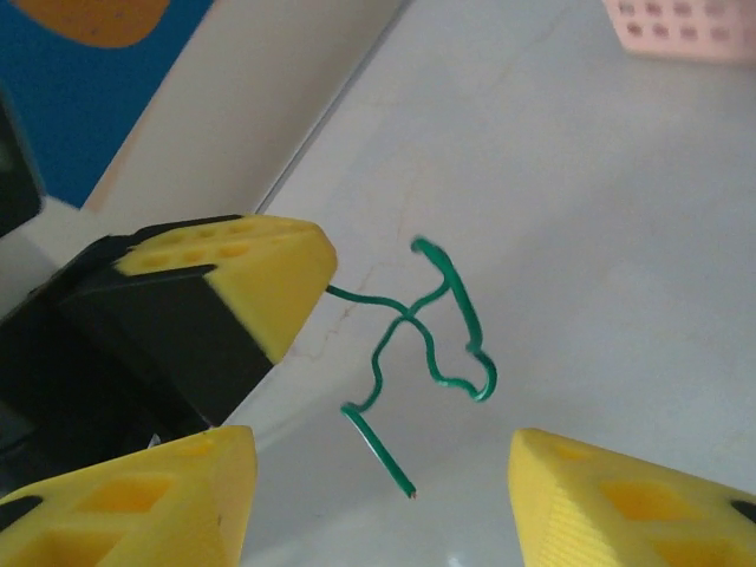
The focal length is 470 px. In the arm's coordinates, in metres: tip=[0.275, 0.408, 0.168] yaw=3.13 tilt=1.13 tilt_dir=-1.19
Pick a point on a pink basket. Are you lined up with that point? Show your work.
Pink basket: pixel (706, 30)
Going straight down, the gripper lands at: (602, 504)
Gap right in the picture ≈ 0.100 m
Gap up in the picture ≈ 0.198 m
Picture right, in the arm's axes = (cos(yaw), sin(yaw)) = (cos(3.13), sin(3.13)) = (-1.000, 0.012)
Picture up, in the arm's axes = (-sin(yaw), cos(yaw)) = (-0.012, -1.000)
Move = gap right × picture right + gap up × picture up = 0.100 × (-1.000, 0.012) + 0.198 × (-0.012, -1.000) = (-0.102, -0.197) m
Goal = tip + move = (0.275, 0.408) + (-0.102, -0.197) = (0.173, 0.211) m
Distance to move = √((-0.102)² + (-0.197)²) = 0.222 m
Lined up (within 0.02 m)? 0.222 ≥ 0.02, so no
